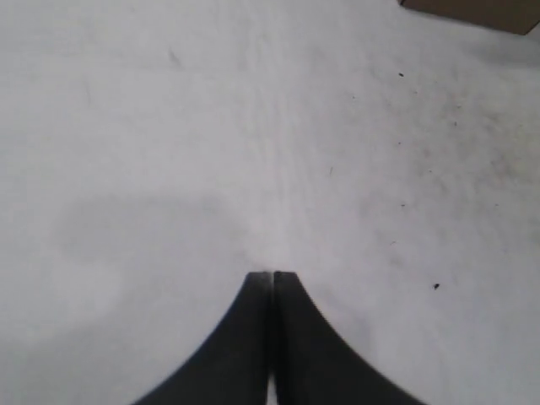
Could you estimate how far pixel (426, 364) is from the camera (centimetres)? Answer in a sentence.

The camera sees pixel (426, 364) at a depth of 22.1 cm.

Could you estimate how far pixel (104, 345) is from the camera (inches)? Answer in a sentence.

The camera sees pixel (104, 345) at a depth of 7.0 in.

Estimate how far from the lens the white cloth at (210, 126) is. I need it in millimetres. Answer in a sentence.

Relative to the camera, the white cloth at (210, 126) sits at a depth of 248 mm.

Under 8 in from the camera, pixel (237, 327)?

yes

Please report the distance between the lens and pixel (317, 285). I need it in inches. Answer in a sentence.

Pixel (317, 285) appears at a camera distance of 8.7 in.

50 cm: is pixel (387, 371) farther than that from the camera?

no

